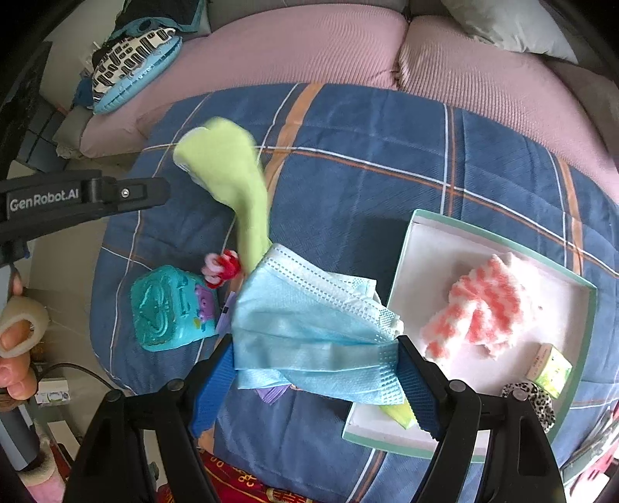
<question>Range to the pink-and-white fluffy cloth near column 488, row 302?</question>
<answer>0.169 m</answer>
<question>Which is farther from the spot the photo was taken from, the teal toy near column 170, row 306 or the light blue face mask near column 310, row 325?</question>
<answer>the teal toy</answer>
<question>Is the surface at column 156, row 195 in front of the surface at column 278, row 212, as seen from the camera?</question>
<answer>yes</answer>
